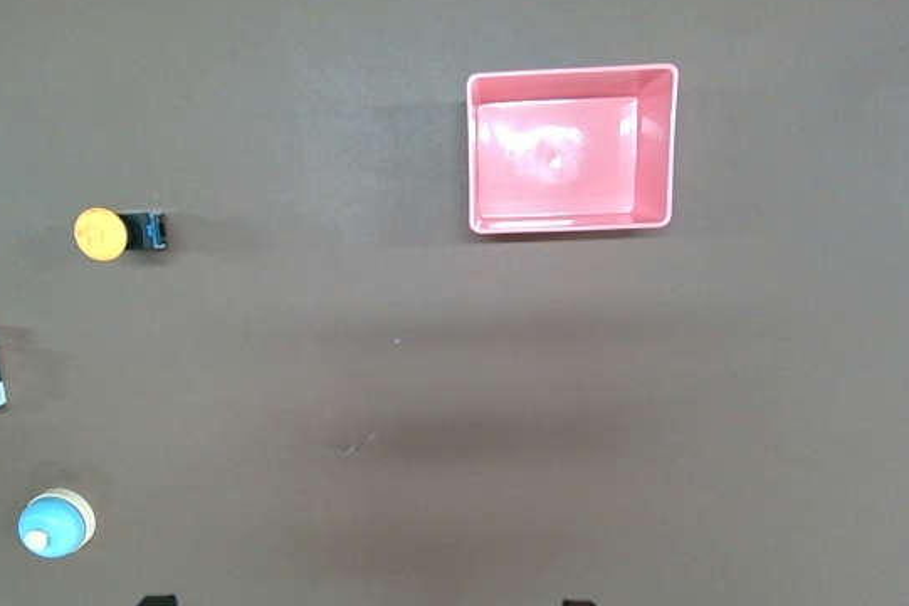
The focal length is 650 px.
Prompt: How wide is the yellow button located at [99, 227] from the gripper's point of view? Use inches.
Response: Best guess: 1.5 inches.

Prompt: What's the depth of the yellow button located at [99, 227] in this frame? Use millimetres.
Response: Roughly 480 millimetres from the viewpoint.

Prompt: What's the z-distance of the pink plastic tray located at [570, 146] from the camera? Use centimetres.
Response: 51.9 centimetres.

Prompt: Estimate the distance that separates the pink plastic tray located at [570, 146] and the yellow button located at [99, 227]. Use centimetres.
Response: Just about 36.8 centimetres.

